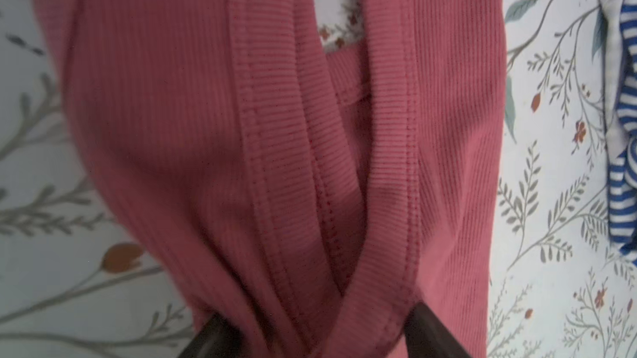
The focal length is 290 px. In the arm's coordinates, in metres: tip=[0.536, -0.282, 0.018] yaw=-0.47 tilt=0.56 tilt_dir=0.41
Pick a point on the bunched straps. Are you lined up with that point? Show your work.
Bunched straps: at (340, 167)
Spot straight below the gripper: (326, 322)
Error right in the image ≈ 0.006 m
Error up in the image ≈ 0.048 m
Image right, in the arm's axes = (cos(yaw), sin(yaw)) = (cos(-0.47), sin(-0.47)) = (0.892, -0.453)
Image up, in the arm's axes = (-sin(yaw), cos(yaw)) = (0.453, 0.892)
Move = error right × image right + error up × image up = 0.006 × (0.892, -0.453) + 0.048 × (0.453, 0.892) = (0.027, 0.040) m
New position = tip + move = (0.536, -0.282) + (0.027, 0.040) = (0.563, -0.242) m
Length of the move = √(0.027² + 0.040²) = 0.048 m
Lined up (within 0.02 m)? 0.048 ≥ 0.02, so no
